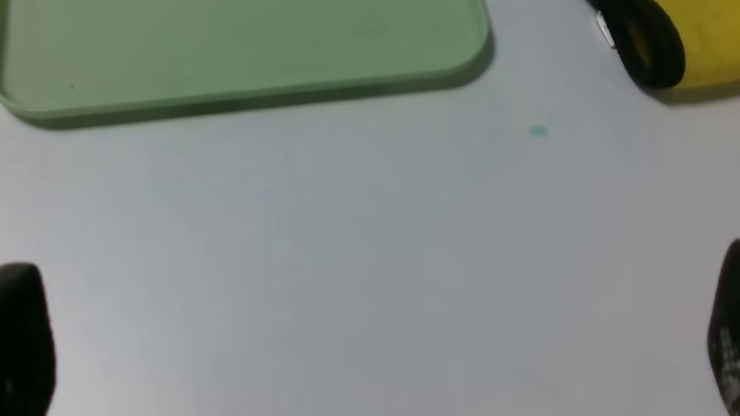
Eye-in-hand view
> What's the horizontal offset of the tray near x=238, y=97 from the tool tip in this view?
Left: 60 mm
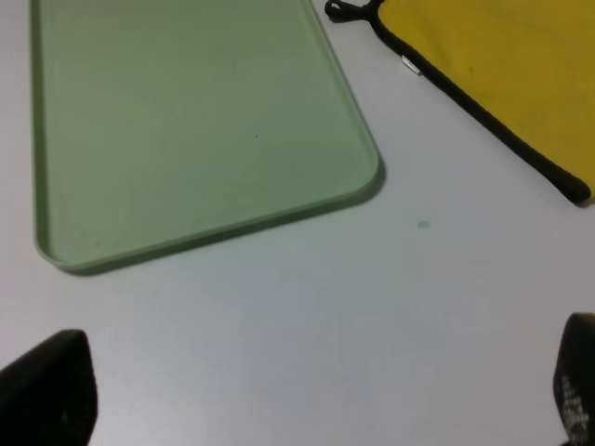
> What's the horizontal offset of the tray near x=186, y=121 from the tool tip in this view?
Left: 100 mm
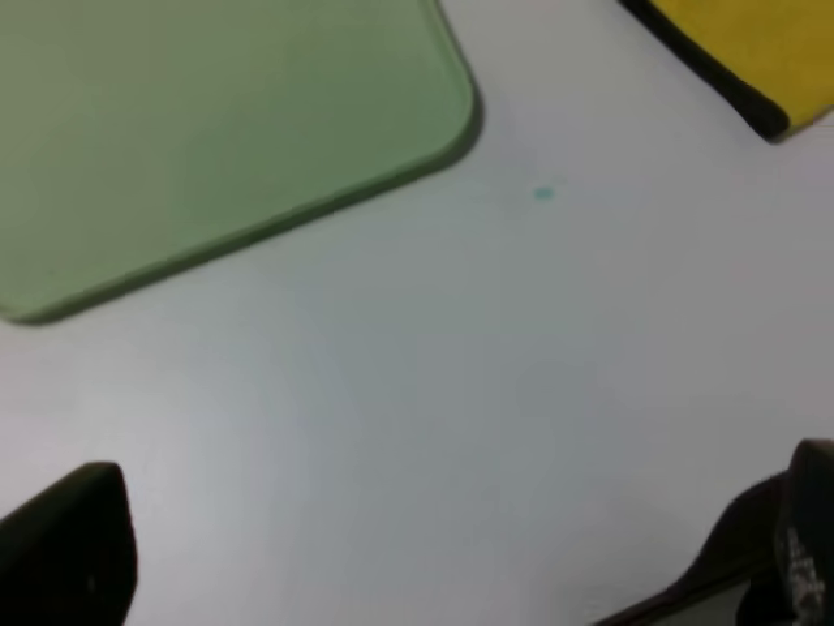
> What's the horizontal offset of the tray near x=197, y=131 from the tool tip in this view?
Left: 114 mm
